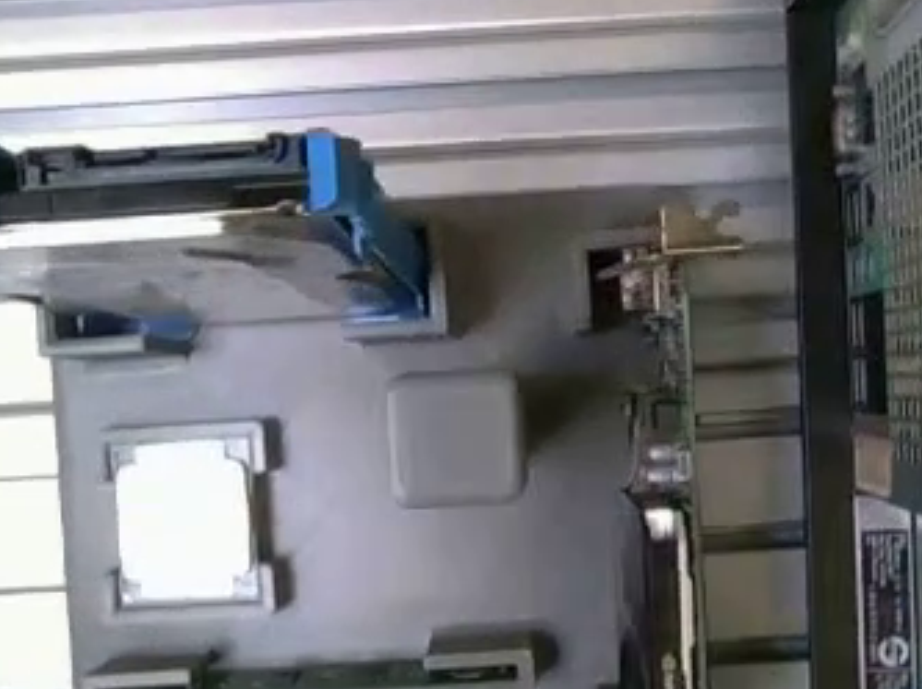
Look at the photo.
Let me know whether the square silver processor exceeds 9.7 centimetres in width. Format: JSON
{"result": false}

